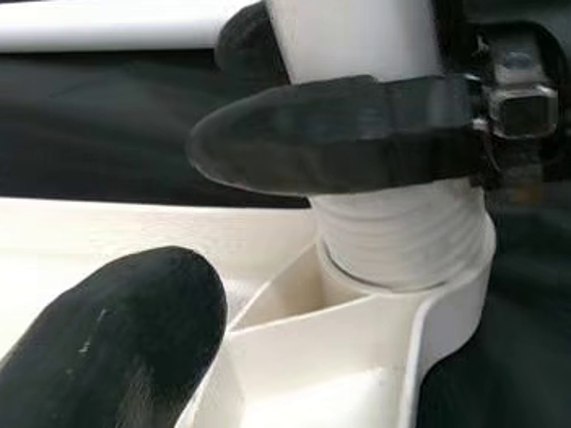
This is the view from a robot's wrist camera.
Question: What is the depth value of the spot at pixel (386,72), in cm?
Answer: 17.4 cm.

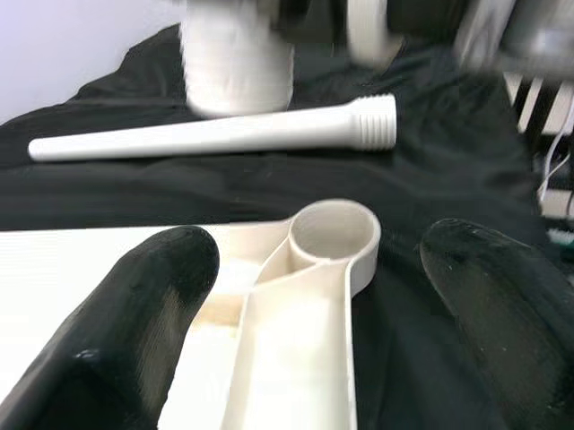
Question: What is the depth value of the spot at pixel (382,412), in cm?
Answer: 17.8 cm.

